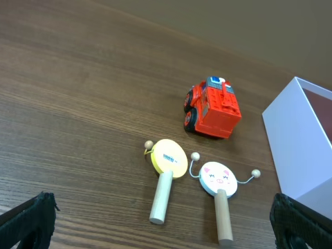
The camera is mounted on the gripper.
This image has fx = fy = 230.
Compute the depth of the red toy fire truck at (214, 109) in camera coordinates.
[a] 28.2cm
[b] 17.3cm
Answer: a
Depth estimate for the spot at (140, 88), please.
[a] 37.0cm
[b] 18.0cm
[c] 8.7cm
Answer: a
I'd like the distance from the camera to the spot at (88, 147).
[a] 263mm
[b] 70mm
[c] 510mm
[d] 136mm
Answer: a
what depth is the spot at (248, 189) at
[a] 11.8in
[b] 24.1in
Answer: a
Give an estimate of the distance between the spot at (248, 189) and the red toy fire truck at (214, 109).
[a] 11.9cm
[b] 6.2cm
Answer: a
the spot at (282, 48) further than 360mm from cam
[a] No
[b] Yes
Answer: b
